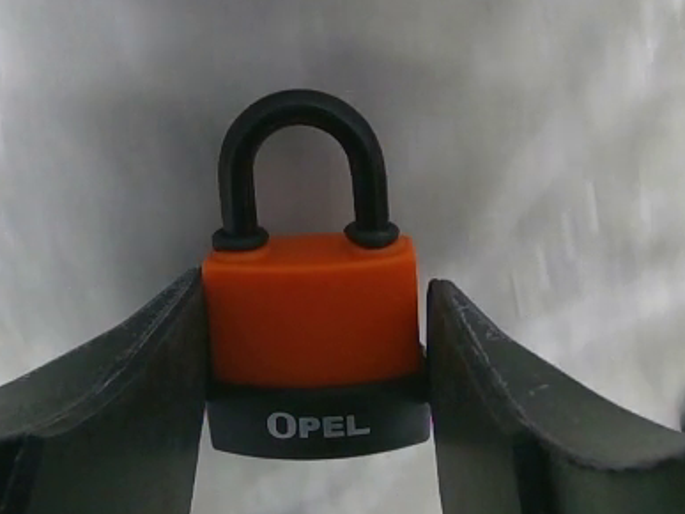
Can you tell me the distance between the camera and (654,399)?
0.775 feet

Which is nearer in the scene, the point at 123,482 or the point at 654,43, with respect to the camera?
the point at 123,482

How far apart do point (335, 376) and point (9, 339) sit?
73mm

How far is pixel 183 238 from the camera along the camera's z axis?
0.501ft

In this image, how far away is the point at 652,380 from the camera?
0.23 meters

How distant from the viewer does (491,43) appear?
152 millimetres

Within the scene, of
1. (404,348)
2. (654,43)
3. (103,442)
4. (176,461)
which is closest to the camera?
(103,442)

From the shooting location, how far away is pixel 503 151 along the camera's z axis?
16.7cm

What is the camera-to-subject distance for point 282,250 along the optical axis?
5.34 inches

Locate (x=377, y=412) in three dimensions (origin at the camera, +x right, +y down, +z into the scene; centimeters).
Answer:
(0.7, 3.0, 13.6)

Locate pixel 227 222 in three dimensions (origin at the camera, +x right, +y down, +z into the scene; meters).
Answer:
(-0.022, -0.007, 0.135)

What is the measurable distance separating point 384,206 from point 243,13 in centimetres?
4.7

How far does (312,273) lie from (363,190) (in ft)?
0.06

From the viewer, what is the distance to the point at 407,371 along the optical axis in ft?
0.45

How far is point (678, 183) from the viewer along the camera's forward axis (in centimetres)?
19.0

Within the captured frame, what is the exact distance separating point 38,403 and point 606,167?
149 mm

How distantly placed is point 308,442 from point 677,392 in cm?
15.7

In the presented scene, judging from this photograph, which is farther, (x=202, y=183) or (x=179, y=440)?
(x=202, y=183)

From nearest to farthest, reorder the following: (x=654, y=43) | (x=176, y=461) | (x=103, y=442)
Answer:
(x=103, y=442) < (x=176, y=461) < (x=654, y=43)

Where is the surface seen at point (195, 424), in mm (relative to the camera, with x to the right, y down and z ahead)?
(-26, 29, 124)

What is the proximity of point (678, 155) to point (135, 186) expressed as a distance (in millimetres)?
142

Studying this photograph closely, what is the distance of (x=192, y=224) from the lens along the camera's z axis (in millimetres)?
152

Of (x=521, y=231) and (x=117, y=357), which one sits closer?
(x=117, y=357)
